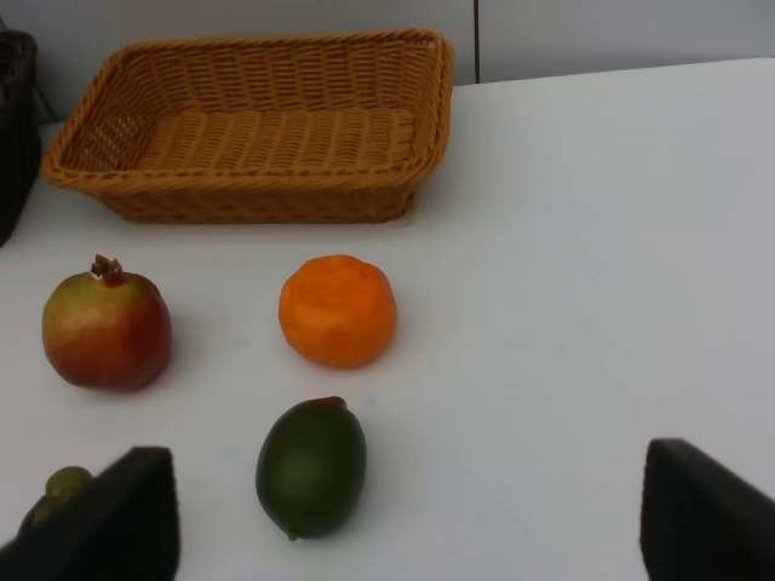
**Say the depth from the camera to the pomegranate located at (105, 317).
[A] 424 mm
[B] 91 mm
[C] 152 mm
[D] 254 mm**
A

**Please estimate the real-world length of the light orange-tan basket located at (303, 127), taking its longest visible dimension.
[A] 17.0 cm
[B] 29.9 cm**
B

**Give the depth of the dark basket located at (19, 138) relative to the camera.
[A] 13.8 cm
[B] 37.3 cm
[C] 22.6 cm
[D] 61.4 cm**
D

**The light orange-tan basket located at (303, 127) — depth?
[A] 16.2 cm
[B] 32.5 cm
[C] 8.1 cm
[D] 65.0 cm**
D

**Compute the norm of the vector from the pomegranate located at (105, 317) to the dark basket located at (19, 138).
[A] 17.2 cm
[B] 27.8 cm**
B

